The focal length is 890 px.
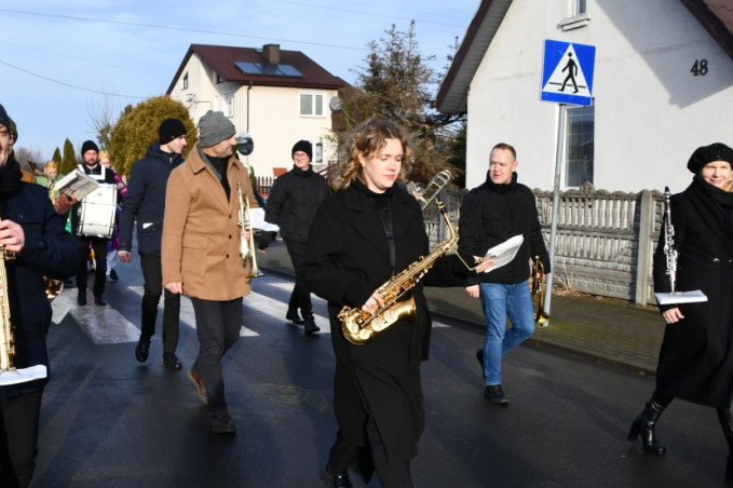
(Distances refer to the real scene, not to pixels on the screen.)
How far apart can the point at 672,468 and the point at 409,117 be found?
22712mm

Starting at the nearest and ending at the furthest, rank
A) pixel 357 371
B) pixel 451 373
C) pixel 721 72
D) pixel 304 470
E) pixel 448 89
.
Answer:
pixel 357 371 < pixel 304 470 < pixel 451 373 < pixel 721 72 < pixel 448 89

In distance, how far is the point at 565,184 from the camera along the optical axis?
17.1 metres

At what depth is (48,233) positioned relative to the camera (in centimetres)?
368

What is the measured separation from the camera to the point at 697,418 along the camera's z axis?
6596mm

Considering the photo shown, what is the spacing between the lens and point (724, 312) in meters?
5.25

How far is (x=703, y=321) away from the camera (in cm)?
526

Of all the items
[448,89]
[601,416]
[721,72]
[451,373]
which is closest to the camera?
[601,416]

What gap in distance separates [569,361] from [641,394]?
1.39 m

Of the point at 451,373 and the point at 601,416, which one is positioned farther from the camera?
the point at 451,373

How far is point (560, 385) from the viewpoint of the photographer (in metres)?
7.54

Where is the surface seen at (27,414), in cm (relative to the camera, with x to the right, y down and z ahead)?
(-136, 68, 348)

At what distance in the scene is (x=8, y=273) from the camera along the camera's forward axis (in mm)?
3410

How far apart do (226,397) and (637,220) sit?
7.15 meters

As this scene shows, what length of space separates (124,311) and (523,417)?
244 inches

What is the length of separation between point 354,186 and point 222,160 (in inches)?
87.2

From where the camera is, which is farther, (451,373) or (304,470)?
(451,373)

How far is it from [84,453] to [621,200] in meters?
8.93

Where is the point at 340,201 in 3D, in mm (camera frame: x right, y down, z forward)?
(-122, -198, 4159)

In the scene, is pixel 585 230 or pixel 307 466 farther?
pixel 585 230

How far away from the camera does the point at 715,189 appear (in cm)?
525

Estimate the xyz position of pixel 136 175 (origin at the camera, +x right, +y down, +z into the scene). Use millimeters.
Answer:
(-2069, -619, 7914)

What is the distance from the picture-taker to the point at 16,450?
350cm
